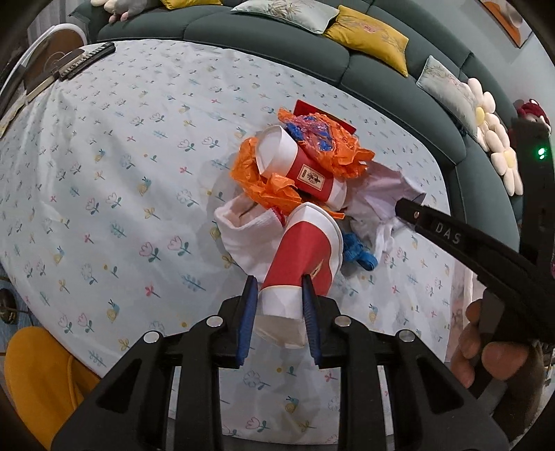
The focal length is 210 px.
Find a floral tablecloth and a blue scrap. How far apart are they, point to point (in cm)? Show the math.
Floral tablecloth: pixel (104, 194), depth: about 18.1 cm
Blue scrap: pixel (357, 250), depth: about 21.3 cm
Gap in the image plane: about 28.7 cm
Depth gap = 21.3 - 18.1 = 3.2 cm
Straight-line distance = sqrt(gap in the image plane^2 + depth gap^2) = sqrt(28.7^2 + 3.2^2) = 28.9 cm
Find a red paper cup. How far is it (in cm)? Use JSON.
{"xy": [305, 250], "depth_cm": 13.2}
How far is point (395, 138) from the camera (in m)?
0.37
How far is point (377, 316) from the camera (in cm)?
21.4
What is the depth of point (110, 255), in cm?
16.3
